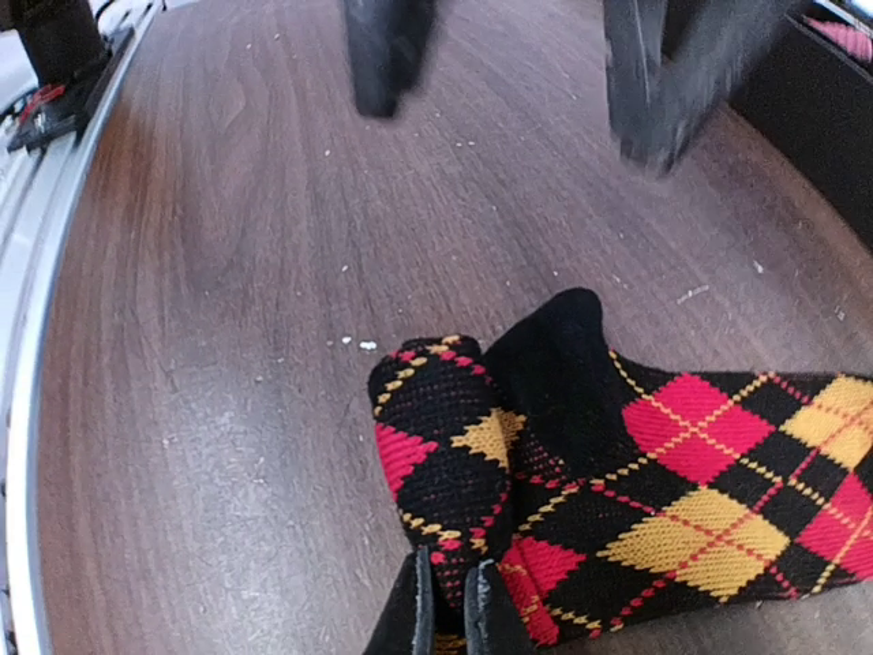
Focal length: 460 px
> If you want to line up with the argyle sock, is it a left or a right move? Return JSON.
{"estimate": "right"}
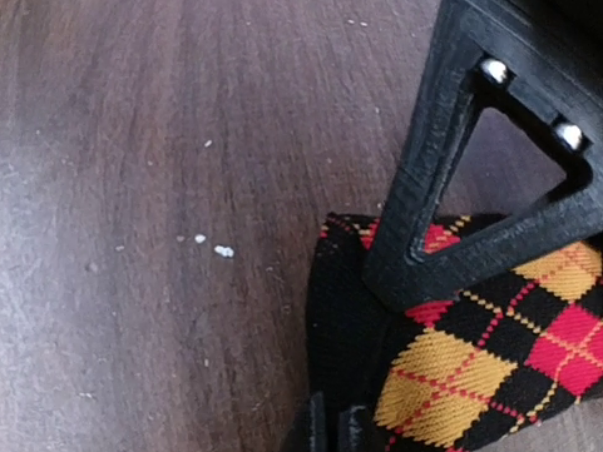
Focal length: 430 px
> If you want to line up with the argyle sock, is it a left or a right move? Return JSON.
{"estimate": "right"}
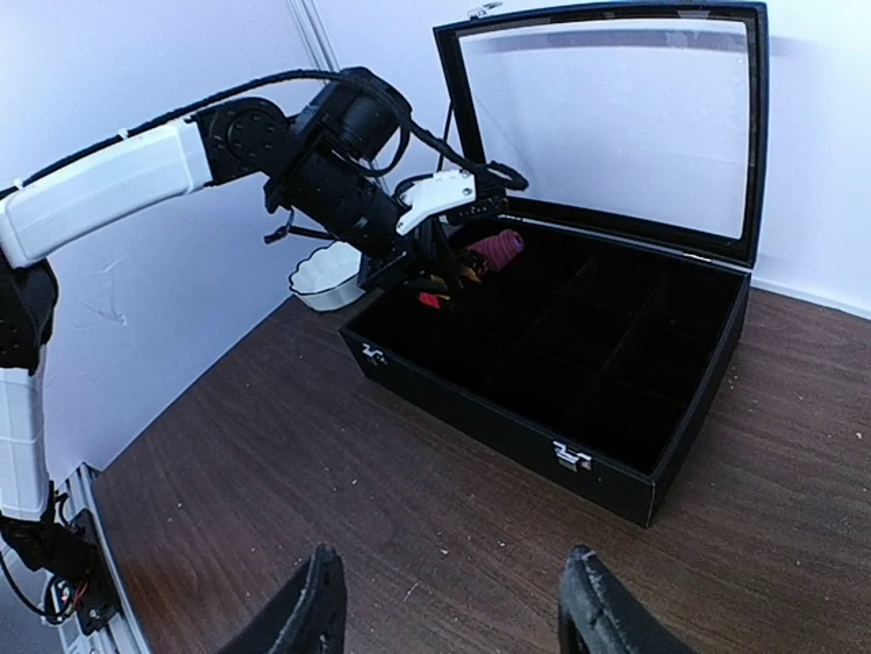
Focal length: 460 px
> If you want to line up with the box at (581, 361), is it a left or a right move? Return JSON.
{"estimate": "right"}
